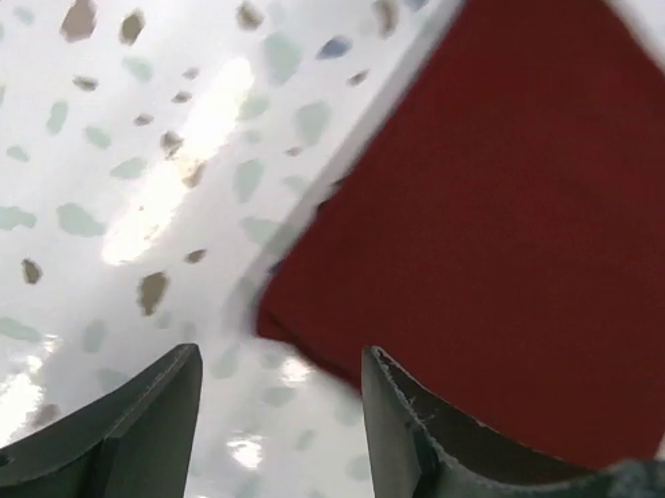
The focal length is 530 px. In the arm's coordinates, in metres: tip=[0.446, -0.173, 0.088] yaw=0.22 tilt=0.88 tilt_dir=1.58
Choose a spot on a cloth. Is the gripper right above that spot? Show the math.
Cloth: at (521, 238)
Spot straight below the gripper: (238, 326)
Offset right in the image: about 0.147 m
Offset up in the image: about 0.042 m
Image right, in the arm's axes = (cos(yaw), sin(yaw)) = (cos(0.22), sin(0.22)) = (0.976, 0.218)
Image up, in the arm's axes = (-sin(yaw), cos(yaw)) = (-0.218, 0.976)
Move = offset right * image right + offset up * image up = 0.147 * (0.976, 0.218) + 0.042 * (-0.218, 0.976) = (0.134, 0.073) m
Goal = tip + move = (0.446, -0.173) + (0.134, 0.073) = (0.580, -0.100) m
Length of the move = sqrt(0.134^2 + 0.073^2) = 0.153 m
Lined up (within 0.02 m)? 0.153 >= 0.02, so no
